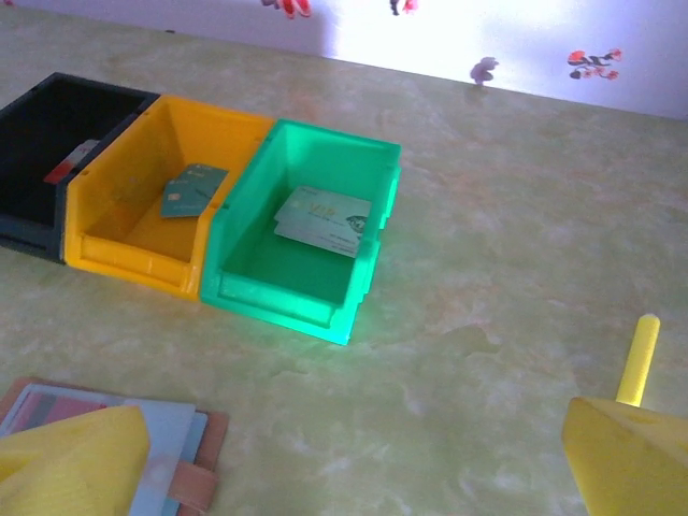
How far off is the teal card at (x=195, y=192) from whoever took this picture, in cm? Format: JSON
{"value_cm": 42.3}
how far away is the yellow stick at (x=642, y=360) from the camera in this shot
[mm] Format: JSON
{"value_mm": 335}
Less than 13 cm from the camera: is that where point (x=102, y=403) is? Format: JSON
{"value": false}
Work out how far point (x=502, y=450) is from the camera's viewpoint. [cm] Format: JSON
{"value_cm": 29.8}
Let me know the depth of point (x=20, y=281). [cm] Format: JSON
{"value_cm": 36.0}
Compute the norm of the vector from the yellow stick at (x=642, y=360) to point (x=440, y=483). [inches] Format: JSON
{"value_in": 7.7}
